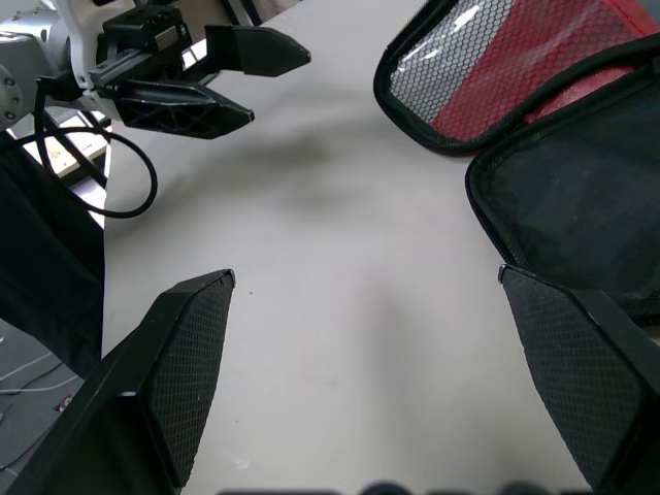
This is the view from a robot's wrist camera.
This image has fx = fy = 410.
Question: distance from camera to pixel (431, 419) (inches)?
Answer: About 5.9 inches.

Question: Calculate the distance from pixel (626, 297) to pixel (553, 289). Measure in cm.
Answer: Just about 8.3 centimeters.

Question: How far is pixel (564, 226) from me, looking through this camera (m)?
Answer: 0.166 meters from the camera.

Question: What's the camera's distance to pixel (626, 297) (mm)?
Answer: Its depth is about 139 millimeters.

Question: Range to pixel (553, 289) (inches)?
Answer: The camera is 3.2 inches from pixel (553, 289).

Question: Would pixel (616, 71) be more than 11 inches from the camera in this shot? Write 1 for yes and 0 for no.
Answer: 0

